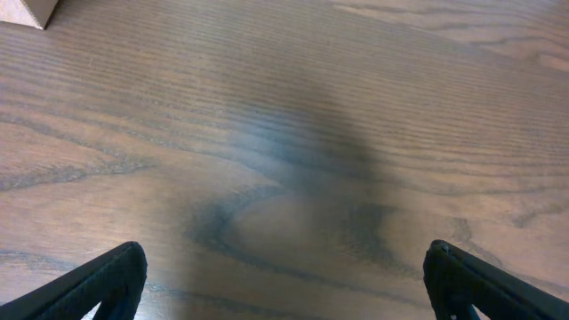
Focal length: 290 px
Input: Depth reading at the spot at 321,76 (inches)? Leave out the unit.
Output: 8.9
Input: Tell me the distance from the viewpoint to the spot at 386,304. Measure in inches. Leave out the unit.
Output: 6.7
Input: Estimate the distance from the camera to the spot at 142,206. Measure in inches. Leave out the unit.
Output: 6.5
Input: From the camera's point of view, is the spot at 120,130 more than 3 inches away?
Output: yes
